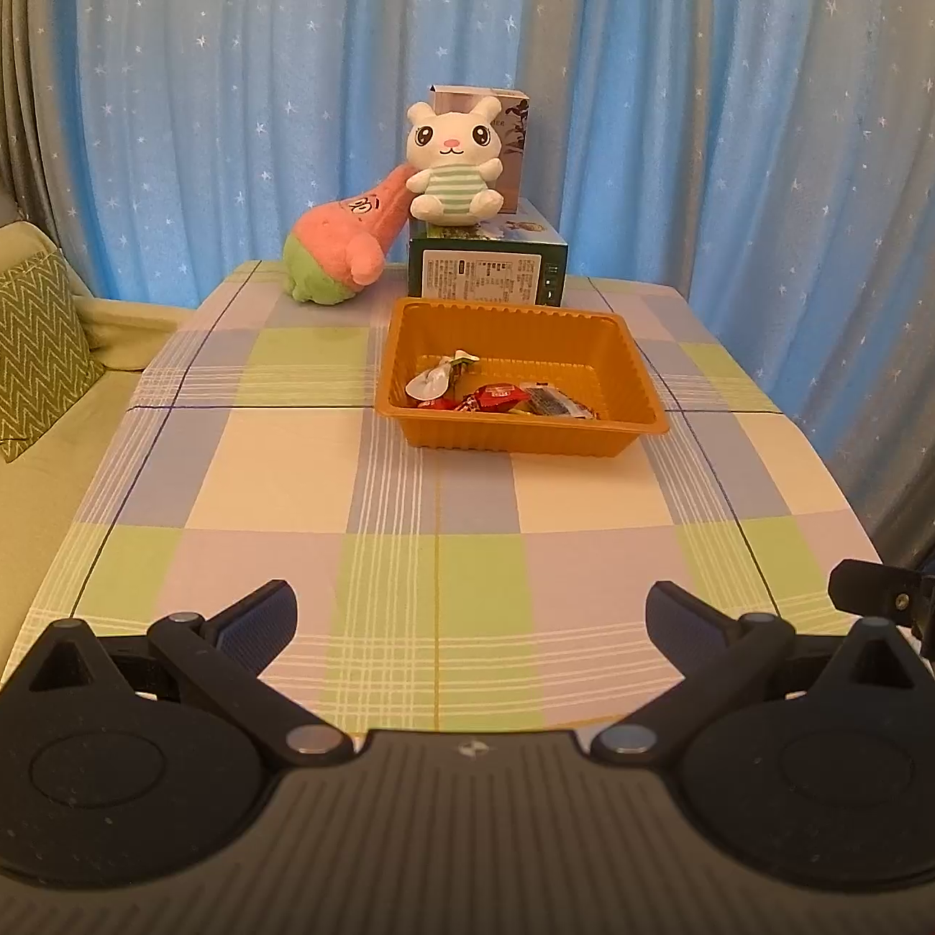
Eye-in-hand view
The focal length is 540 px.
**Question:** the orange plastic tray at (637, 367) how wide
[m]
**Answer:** 0.27 m

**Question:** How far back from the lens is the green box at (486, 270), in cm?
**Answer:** 66 cm

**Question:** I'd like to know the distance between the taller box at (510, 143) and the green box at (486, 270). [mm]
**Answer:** 210 mm

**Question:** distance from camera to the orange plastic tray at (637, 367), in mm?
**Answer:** 547 mm

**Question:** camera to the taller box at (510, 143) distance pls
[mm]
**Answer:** 671 mm

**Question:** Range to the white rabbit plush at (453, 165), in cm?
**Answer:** 61 cm

